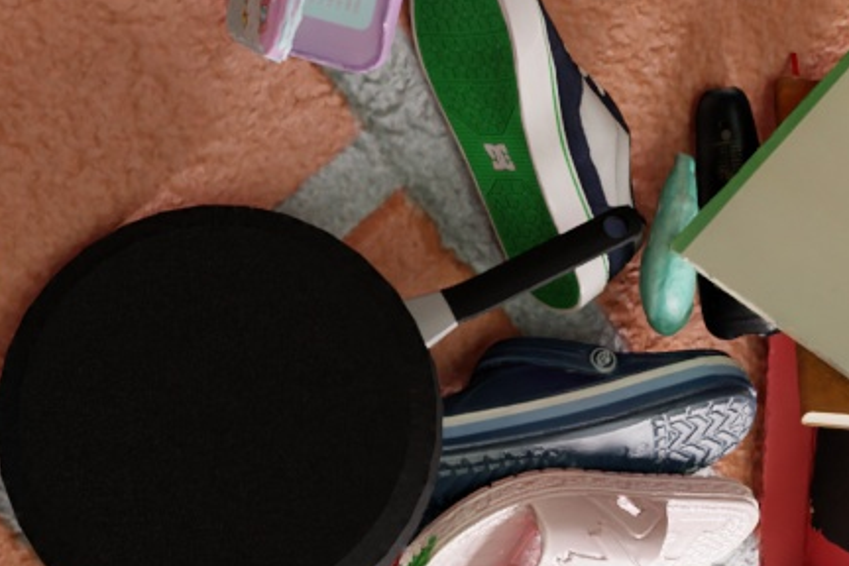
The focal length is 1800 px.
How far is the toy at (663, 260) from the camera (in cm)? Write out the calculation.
Endpoints: (677, 155), (672, 335)
Physical size ~ 10.3 cm
Size in pixels = sqrt((677 - 672)**2 + (335 - 155)**2) = 180 px
Depth = focal length * physical size / size in pixels = 1800 * 10.3 / 180 = 103.0 cm
